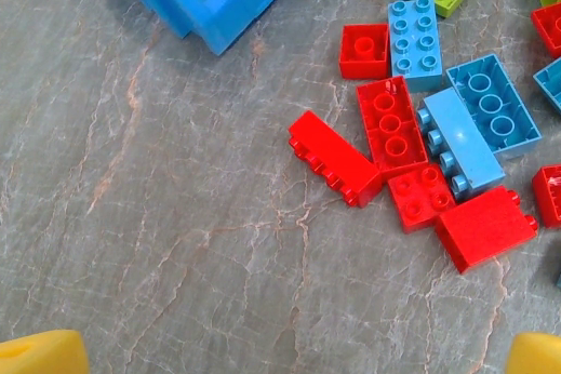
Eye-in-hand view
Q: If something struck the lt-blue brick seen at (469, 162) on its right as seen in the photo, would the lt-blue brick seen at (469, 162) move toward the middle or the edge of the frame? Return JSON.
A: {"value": "the middle"}
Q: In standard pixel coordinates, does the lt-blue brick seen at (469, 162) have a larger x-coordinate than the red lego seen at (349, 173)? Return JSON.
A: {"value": "yes"}
